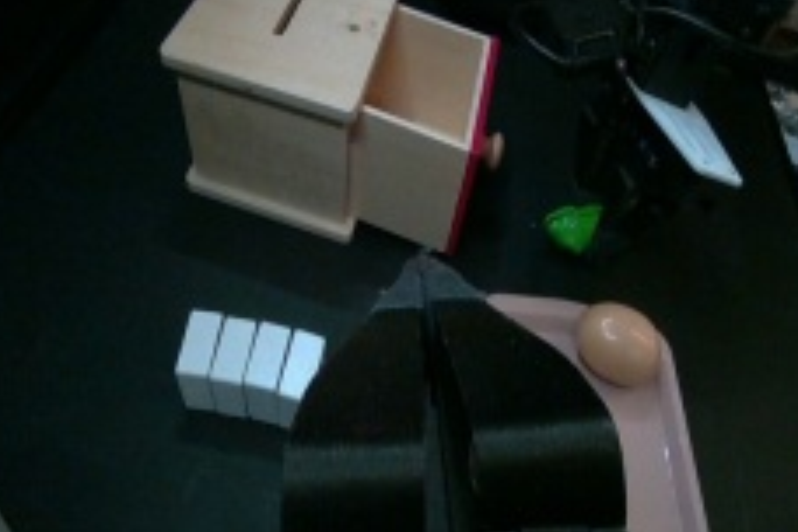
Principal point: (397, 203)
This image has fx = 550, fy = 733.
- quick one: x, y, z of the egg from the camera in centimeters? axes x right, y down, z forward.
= (14.5, 7.0, 35.9)
